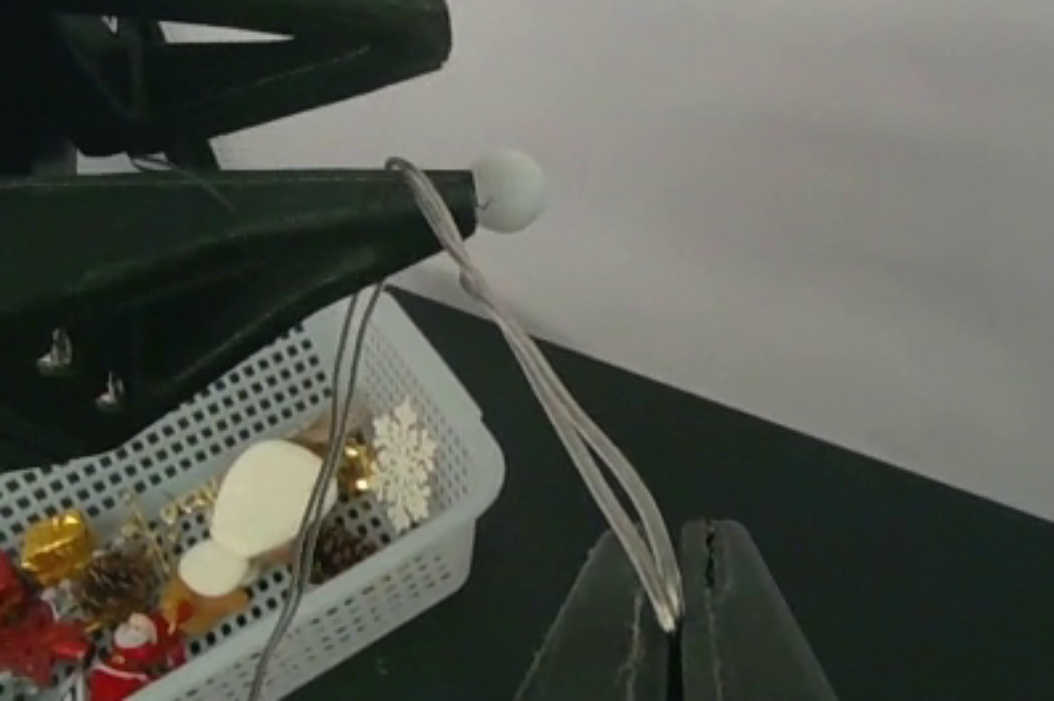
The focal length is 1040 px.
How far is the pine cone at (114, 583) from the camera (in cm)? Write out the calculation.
Real span ~ 4.4 cm
Edge pixels: (99, 552), (130, 614)
Span in pixels = sqrt((130 - 99)**2 + (614 - 552)**2) = 69 px
Distance = focal length * real span / span in pixels = 1040 * 4.4 / 69 = 66.3 cm
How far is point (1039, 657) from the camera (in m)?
0.56
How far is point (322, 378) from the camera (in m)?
0.74
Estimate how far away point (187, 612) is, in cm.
61.9
